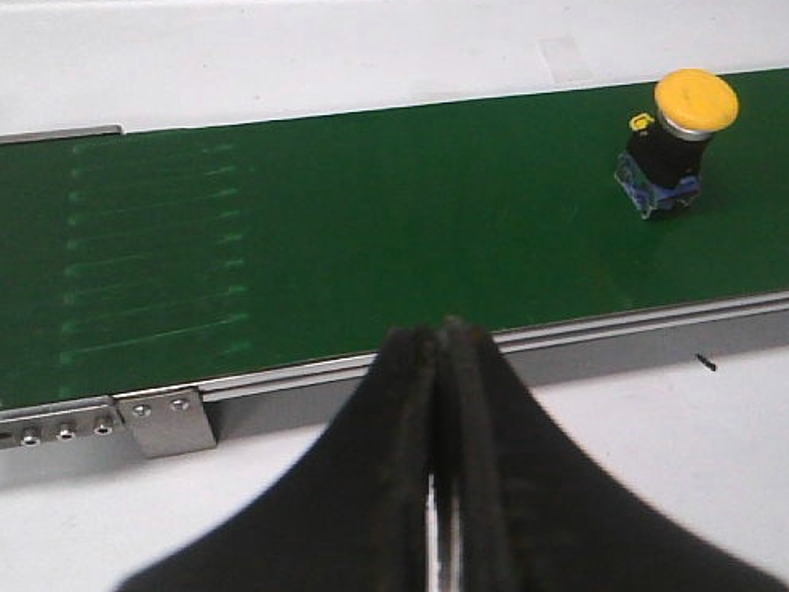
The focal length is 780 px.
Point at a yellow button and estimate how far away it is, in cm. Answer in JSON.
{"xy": [695, 100], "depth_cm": 36.5}
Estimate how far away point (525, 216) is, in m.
0.404
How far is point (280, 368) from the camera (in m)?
0.345
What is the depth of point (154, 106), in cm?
51.6
